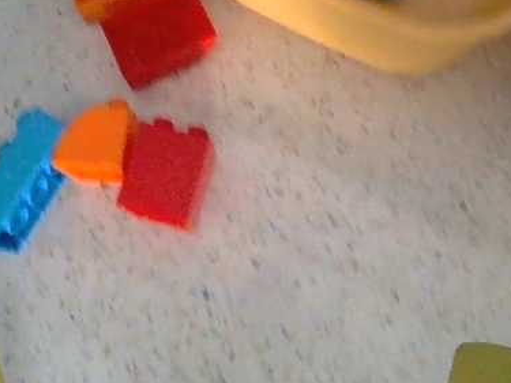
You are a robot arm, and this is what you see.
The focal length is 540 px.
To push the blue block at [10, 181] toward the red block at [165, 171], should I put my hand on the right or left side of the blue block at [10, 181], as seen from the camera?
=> Left
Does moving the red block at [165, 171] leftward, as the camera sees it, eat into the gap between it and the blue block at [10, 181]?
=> Yes
